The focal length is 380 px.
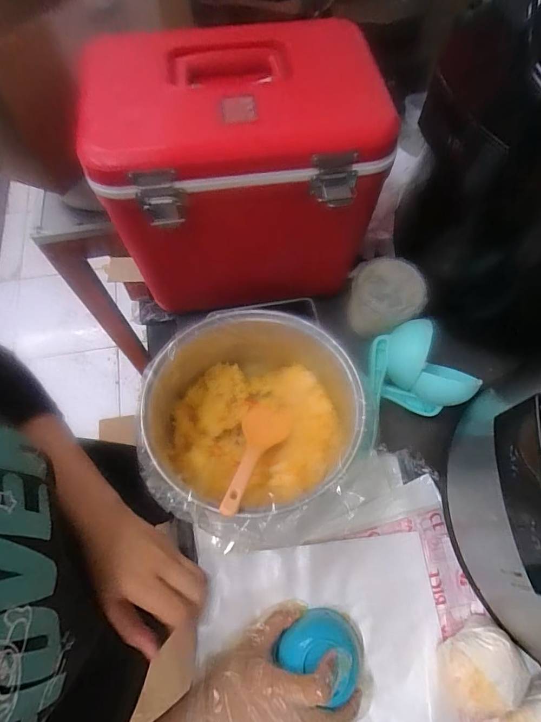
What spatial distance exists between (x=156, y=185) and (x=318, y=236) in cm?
19.3

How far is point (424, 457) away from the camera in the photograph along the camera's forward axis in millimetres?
518

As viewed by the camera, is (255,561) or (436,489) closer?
(255,561)

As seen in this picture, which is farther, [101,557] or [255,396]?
[255,396]

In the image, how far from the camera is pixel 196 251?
1.603 ft

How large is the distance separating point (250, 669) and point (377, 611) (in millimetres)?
155

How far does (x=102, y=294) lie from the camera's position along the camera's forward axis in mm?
873

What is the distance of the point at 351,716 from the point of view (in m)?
0.364

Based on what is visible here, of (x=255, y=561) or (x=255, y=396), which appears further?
(x=255, y=396)

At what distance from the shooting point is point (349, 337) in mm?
650

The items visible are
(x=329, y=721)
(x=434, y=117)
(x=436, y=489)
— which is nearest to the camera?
(x=329, y=721)

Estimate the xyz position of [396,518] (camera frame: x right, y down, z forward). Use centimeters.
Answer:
(15.7, 19.7, 47.9)

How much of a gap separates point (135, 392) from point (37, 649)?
53.95 inches

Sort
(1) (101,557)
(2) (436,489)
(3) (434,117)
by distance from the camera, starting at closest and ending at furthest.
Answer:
(1) (101,557) → (3) (434,117) → (2) (436,489)

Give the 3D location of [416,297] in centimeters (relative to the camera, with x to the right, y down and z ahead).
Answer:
(20.1, -8.7, 52.9)

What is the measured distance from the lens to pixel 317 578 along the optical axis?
0.446 m

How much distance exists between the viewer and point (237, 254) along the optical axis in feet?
1.630

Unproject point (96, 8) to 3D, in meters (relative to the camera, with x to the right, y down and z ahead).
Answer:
(-0.240, -0.486, 0.530)

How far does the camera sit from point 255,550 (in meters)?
0.451

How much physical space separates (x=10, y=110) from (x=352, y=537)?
653 millimetres

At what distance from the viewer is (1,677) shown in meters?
0.207

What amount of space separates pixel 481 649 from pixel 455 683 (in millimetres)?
42

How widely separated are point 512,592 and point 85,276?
866 mm
